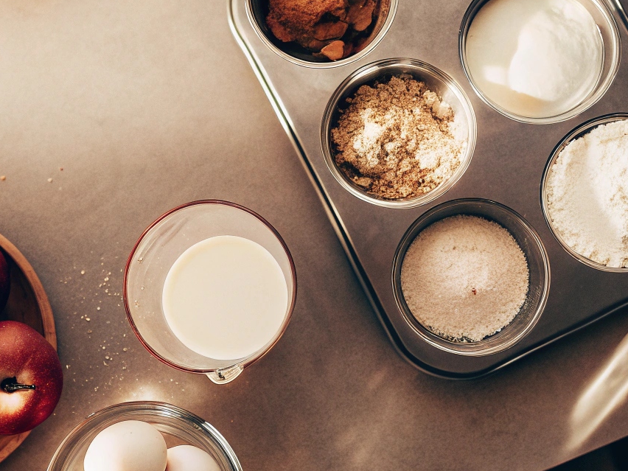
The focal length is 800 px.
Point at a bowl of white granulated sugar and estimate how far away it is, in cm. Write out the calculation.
Location: (472, 277)
Endpoints: (416, 221), (526, 333)
Apparent size = sqrt((526 - 416)**2 + (333 - 221)**2) = 157 px
True size ~ 8.6 cm
Distance from the camera = focal length * true size / apparent size = 800 * 8.6 / 157 = 43.8 cm
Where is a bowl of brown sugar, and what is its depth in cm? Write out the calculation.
Location: (399, 133)
Endpoints: (322, 145), (475, 121)
Apparent size = sqrt((475 - 322)**2 + (145 - 121)**2) = 155 px
True size ~ 8.4 cm
Distance from the camera = focal length * true size / apparent size = 800 * 8.4 / 155 = 43.4 cm
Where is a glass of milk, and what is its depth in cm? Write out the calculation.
Location: (210, 287)
Endpoints: (200, 372), (219, 200)
Apparent size = sqrt((219 - 200)**2 + (372 - 200)**2) = 173 px
True size ~ 9.2 cm
Distance from the camera = focal length * true size / apparent size = 800 * 9.2 / 173 = 42.5 cm
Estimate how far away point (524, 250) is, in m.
0.45
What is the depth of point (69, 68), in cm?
46.2
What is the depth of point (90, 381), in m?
0.45
